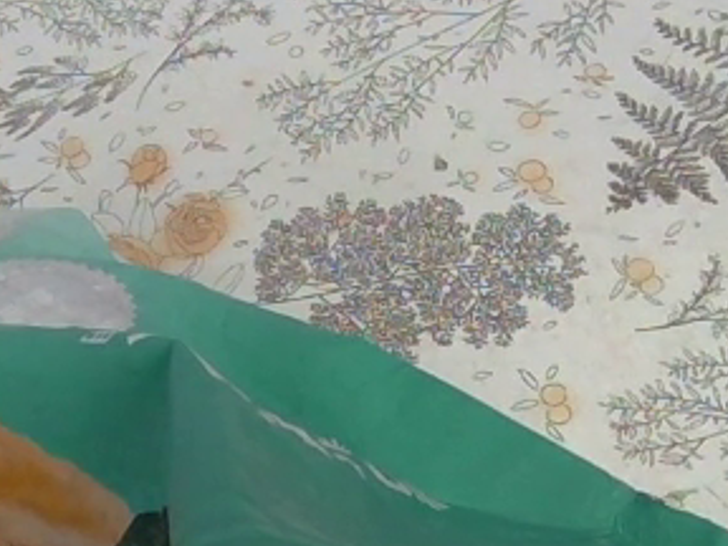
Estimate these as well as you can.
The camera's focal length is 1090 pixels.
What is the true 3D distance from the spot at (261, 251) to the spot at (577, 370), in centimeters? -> Straight line: 14 centimeters.
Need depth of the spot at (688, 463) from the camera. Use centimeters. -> Approximately 42 centimeters.
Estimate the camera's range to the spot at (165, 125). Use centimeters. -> Its depth is about 50 centimeters.
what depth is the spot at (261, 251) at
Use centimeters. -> 47 centimeters from the camera.
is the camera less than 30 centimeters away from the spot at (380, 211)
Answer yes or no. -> no
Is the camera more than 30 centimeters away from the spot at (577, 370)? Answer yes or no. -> yes
